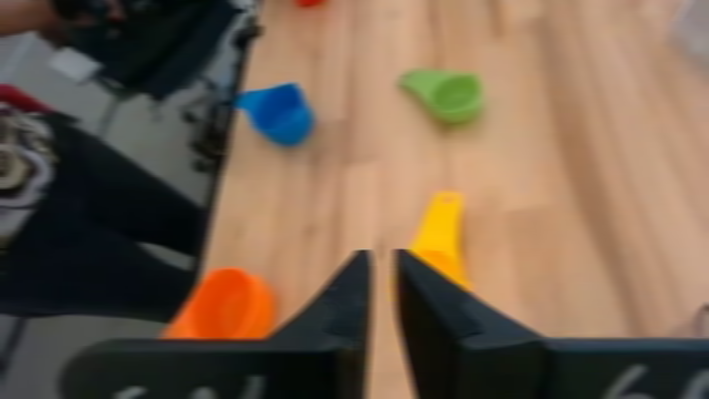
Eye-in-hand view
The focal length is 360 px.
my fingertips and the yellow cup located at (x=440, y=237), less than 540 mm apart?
yes
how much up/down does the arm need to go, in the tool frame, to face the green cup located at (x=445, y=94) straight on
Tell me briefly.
25 mm up in the wrist view.
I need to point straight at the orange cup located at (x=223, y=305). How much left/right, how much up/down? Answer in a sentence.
Move 160 mm to the left and 204 mm down to align with the orange cup located at (x=223, y=305).
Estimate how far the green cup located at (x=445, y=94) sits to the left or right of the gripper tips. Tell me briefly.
Roughly 106 mm to the right.
